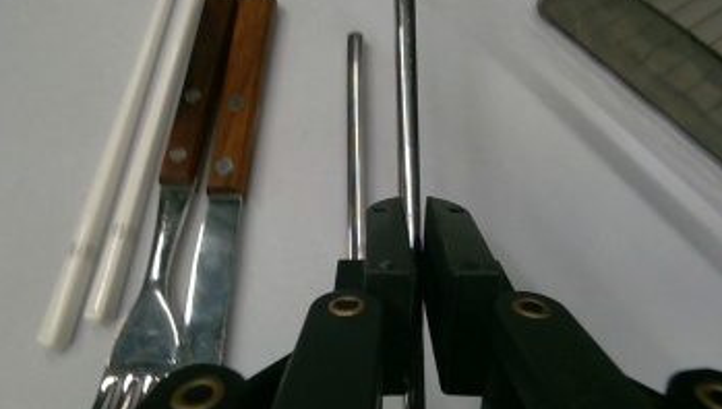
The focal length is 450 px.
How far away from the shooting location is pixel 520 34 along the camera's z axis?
18.4cm

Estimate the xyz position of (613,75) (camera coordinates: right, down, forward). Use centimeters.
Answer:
(9.8, -5.0, 17.2)

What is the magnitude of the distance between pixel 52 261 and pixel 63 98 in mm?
76

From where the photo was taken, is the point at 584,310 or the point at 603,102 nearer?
the point at 584,310

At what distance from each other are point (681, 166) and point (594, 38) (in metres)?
0.06

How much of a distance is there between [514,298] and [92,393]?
13.4 centimetres

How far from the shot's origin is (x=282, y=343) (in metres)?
0.14

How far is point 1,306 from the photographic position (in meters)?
0.15

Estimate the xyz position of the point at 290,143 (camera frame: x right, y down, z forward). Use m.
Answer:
(-0.027, -0.023, 0.171)

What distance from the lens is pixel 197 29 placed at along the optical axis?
190 millimetres

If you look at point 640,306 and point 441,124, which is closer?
point 640,306

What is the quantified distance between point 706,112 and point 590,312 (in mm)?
78

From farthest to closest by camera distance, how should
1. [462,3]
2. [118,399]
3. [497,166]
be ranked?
[462,3], [497,166], [118,399]

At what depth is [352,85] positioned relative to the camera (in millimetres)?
178

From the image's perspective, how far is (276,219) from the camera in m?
0.16

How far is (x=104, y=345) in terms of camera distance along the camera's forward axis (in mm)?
144

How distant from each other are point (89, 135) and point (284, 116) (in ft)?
0.26

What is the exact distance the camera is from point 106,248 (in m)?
0.15

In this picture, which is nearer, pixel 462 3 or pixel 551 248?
pixel 551 248

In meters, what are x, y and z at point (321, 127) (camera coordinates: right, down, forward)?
(-0.015, -0.030, 0.173)

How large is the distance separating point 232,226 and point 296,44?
8.7 centimetres

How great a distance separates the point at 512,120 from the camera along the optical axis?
0.547 ft

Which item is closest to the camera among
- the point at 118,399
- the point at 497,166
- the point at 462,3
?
the point at 118,399
